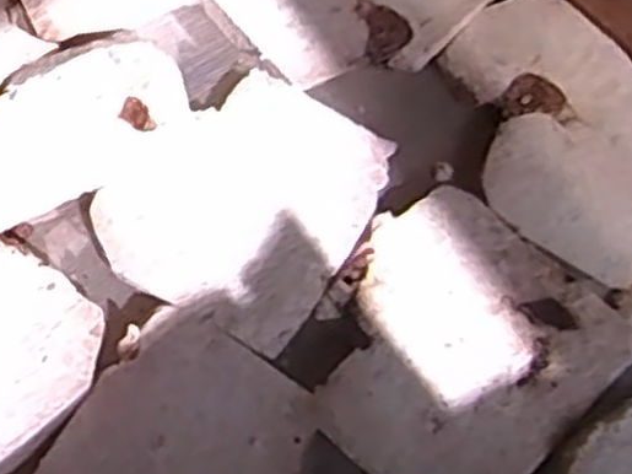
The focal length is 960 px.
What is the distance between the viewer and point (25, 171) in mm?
371

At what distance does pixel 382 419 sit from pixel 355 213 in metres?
0.084

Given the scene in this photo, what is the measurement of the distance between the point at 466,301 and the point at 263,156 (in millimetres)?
99

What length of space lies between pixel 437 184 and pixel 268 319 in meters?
0.095

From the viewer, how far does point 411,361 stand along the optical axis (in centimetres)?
38.2

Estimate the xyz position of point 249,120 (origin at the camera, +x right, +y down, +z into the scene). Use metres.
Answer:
(-0.029, -0.049, 0.410)

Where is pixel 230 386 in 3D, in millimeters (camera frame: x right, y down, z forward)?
(-33, 57, 365)

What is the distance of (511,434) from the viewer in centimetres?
37.8

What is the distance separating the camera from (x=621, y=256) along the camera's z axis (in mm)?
412

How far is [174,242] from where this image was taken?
383 millimetres

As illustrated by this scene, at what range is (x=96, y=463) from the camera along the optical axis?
34.5 cm

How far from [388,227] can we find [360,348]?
0.167 ft

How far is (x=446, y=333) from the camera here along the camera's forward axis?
0.387 metres

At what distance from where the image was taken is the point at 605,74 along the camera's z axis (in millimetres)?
436

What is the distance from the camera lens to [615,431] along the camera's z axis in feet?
1.225

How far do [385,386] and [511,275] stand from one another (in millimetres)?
67

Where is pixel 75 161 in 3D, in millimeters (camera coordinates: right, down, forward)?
(-98, -31, 380)

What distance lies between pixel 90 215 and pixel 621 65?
22.8 cm
